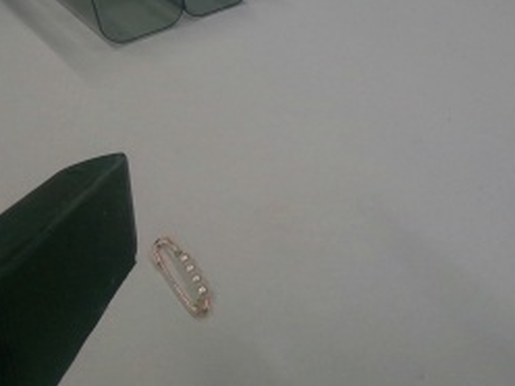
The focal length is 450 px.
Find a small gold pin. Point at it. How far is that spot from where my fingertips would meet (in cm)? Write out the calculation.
Where the fingertips would meet: at (330, 167), depth: about 11.2 cm
Small gold pin: at (185, 277), depth: about 17.5 cm
Ahead = object depth - fingertip depth = 17.5 - 11.2 = 6.3 cm
Right of the fingertips: about -5.1 cm
Down from the fingertips: about 4.6 cm
Straight-line distance = sqrt(ahead^2 + right^2 + down^2) = sqrt(6.3^2 + (-5.1)^2 + 4.6^2) = 9.3 cm
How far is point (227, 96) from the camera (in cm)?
26.2
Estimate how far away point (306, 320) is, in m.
0.16
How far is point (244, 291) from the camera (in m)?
0.17
